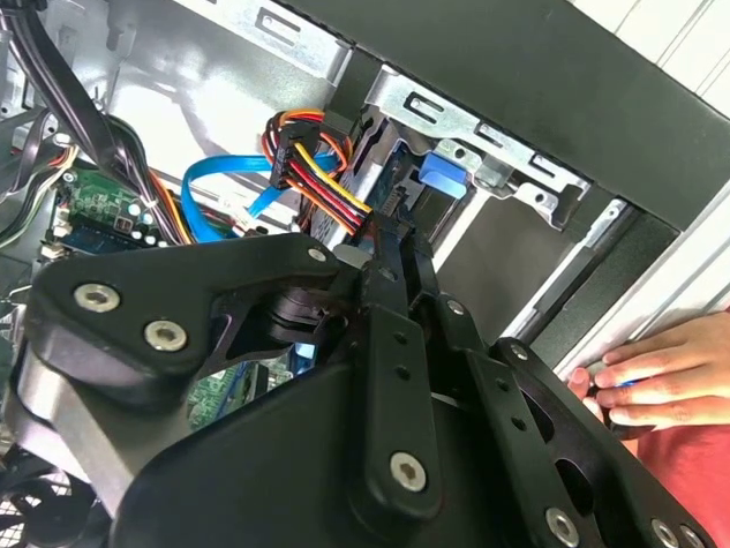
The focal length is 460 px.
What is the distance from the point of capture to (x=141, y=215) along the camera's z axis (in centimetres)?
30.9

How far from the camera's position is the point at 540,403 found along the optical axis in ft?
0.365

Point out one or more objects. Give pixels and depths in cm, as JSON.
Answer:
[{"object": "blue carrier", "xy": [439, 173], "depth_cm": 15.5}]

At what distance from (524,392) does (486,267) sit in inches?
5.93

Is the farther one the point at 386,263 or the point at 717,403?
the point at 717,403

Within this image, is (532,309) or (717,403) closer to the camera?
(532,309)

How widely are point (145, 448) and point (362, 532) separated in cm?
3.4

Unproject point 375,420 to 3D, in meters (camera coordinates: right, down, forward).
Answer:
(0.002, 0.023, 0.072)

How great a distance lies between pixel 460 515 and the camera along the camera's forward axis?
0.235ft

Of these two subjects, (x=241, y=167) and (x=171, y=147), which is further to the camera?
(x=171, y=147)

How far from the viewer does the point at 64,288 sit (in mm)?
70

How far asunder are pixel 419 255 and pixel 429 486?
9.4 cm

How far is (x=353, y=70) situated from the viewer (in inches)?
5.14

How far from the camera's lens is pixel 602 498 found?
3.55 inches

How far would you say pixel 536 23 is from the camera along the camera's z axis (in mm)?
124

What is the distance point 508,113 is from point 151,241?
0.839 ft

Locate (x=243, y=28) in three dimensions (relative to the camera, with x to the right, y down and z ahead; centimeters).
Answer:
(-3.3, -6.7, 12.3)

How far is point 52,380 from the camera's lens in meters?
0.070
